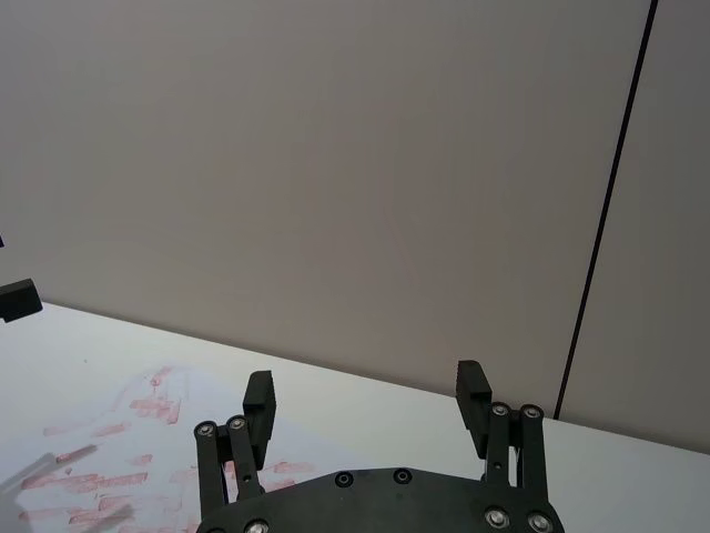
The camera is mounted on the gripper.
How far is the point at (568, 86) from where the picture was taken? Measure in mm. 330 mm.
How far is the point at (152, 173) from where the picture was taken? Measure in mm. 501 mm.
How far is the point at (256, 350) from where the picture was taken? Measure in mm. 550 mm.
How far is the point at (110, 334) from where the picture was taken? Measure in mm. 564 mm.
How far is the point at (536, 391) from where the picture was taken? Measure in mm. 440 mm.
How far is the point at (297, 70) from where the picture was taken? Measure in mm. 398 mm.
